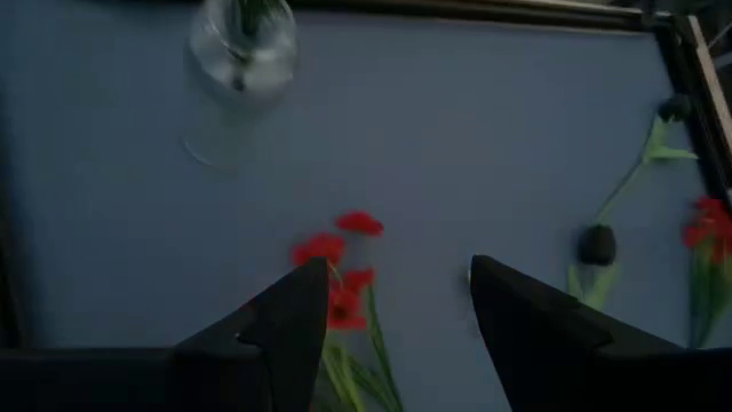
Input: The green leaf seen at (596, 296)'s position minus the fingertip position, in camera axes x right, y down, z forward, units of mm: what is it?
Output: (235, 75, 285)
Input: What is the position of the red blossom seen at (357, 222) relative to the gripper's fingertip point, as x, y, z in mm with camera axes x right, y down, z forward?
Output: (-19, -8, 197)
